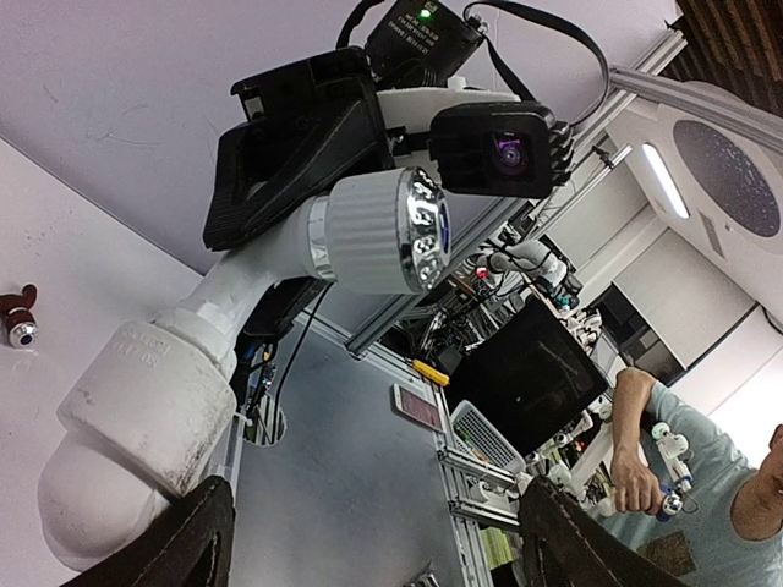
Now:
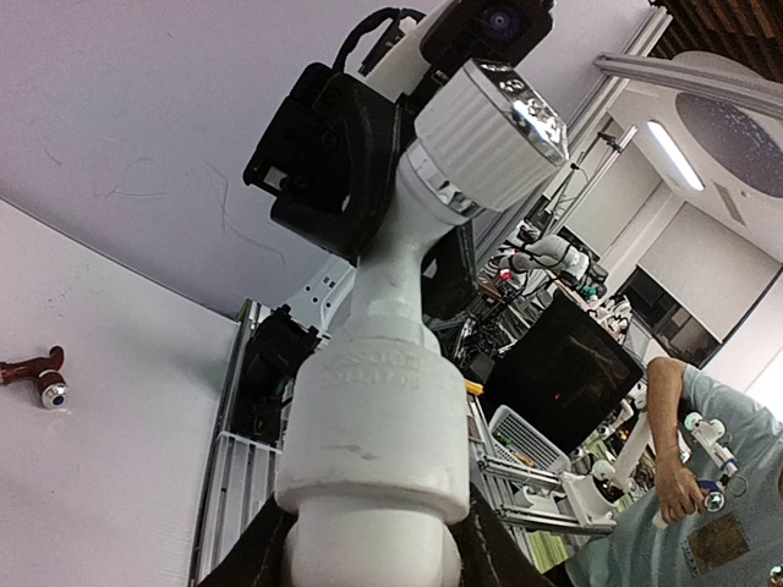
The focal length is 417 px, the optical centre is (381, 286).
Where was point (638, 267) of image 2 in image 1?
[612, 284]
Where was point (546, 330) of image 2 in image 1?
[514, 333]
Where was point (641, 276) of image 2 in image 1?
[615, 294]
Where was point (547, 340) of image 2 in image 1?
[515, 343]
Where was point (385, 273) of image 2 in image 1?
moved
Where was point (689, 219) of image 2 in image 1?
[669, 245]
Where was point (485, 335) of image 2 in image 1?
[453, 330]
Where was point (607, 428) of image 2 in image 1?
[565, 436]
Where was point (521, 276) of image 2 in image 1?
[497, 277]
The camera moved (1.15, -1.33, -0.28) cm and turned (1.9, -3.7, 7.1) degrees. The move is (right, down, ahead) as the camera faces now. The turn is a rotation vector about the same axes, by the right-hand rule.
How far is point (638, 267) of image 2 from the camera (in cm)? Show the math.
Match in image 1: (612, 284)
Lens distortion: too large to triangulate
Estimated depth ≈ 468.0 cm
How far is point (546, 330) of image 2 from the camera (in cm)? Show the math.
Match in image 1: (514, 333)
Lens distortion: too large to triangulate
Estimated depth ≈ 154.0 cm
